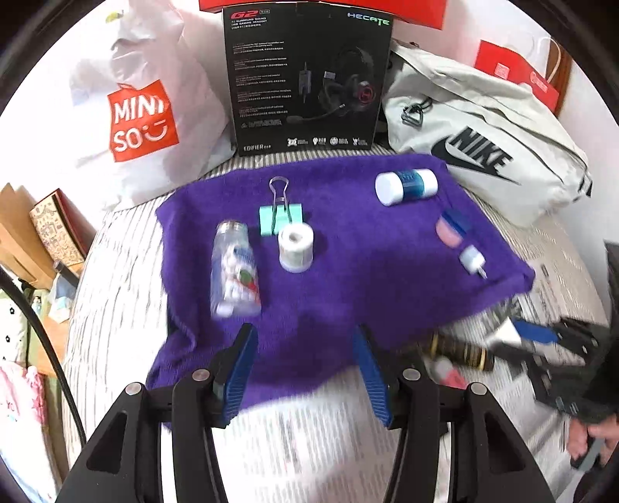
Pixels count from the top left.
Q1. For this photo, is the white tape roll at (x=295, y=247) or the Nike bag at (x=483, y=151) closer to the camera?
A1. The white tape roll.

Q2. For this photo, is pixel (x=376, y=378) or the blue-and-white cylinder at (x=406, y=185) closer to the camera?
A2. Pixel (x=376, y=378).

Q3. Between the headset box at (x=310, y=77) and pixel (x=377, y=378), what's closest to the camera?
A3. Pixel (x=377, y=378).

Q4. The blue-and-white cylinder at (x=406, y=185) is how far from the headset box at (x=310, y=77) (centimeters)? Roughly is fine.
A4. Roughly 18 cm.

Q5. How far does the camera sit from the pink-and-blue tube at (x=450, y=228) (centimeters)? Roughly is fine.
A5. Roughly 21 cm.

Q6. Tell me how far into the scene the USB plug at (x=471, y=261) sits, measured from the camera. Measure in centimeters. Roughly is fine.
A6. Roughly 19 cm.

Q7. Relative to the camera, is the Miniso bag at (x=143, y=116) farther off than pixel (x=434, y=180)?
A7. Nope.

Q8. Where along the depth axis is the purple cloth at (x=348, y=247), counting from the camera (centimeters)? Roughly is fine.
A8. Roughly 22 cm.

